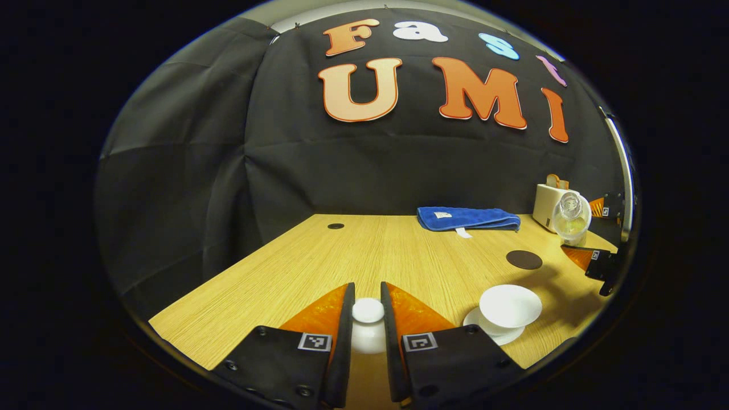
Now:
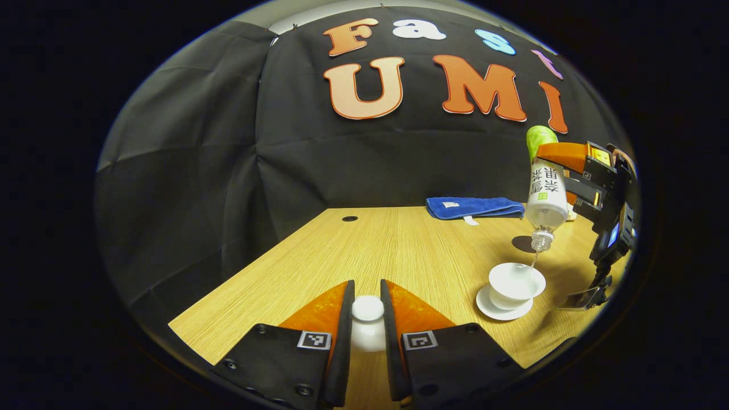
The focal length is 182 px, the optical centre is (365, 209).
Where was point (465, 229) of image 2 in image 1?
[457, 242]
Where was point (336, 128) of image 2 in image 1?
[328, 130]
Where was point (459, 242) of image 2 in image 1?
[449, 256]
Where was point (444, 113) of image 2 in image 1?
[440, 117]
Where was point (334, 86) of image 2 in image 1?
[327, 87]
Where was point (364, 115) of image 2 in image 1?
[356, 117]
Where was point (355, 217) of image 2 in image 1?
[342, 225]
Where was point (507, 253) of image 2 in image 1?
[501, 269]
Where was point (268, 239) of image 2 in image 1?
[251, 242]
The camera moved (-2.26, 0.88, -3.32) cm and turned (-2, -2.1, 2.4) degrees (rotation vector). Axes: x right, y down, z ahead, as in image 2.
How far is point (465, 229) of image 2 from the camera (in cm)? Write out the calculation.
Match in image 1: (457, 242)
Lens distortion: too large to triangulate
Depth by eye ≈ 50.2 cm
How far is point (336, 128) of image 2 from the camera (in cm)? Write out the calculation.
Match in image 1: (328, 130)
Lens distortion: too large to triangulate
Depth by eye ≈ 65.7 cm
